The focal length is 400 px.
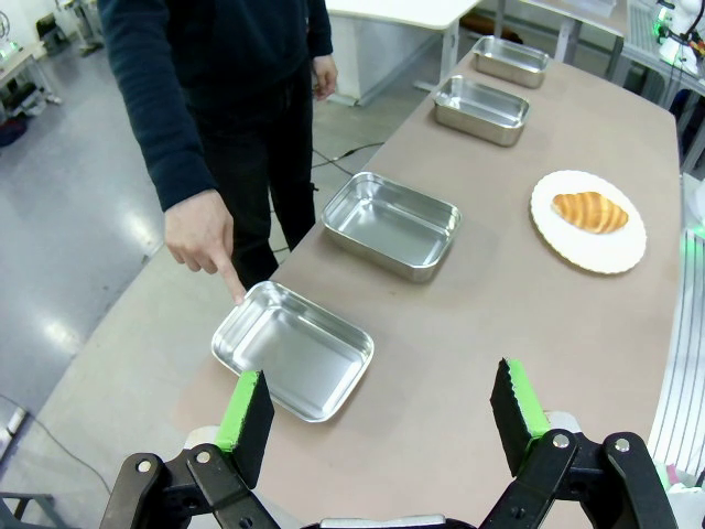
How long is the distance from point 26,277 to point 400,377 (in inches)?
92.23

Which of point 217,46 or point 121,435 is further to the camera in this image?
point 121,435

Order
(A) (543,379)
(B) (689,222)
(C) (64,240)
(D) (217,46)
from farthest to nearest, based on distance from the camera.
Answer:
(C) (64,240) → (B) (689,222) → (D) (217,46) → (A) (543,379)

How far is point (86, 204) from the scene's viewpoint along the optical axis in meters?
2.037

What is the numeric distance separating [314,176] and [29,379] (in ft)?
5.865

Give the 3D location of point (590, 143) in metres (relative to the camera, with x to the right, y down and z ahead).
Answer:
(0.504, -0.269, 0.716)

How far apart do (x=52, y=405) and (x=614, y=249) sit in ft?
6.802

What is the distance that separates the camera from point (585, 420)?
1.427ft

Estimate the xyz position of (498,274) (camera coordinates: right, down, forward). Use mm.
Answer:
(214, 7, 564)

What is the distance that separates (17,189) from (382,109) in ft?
9.098

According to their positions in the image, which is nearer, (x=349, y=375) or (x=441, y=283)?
(x=349, y=375)

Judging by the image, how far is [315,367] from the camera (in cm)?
50.4

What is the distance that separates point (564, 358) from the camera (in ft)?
1.589

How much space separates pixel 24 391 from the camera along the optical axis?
4.616 feet

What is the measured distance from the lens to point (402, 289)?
0.562m

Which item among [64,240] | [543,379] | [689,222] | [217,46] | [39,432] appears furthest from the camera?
[64,240]

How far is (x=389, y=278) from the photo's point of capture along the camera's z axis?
57.3 centimetres

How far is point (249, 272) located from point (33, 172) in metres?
2.482

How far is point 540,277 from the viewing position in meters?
0.556

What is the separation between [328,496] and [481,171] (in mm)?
578

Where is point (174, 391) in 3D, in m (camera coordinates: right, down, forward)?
(-0.698, 0.474, 1.410)

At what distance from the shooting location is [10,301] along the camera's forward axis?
5.564 ft
